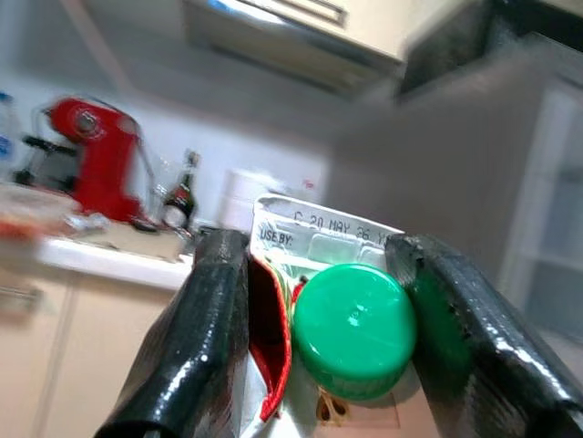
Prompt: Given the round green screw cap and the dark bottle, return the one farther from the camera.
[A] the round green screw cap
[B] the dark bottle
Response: [B] the dark bottle

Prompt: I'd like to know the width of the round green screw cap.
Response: 1.0 inches

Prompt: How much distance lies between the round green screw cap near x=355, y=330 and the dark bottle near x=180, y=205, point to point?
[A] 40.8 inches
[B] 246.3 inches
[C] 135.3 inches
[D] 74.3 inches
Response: [A] 40.8 inches

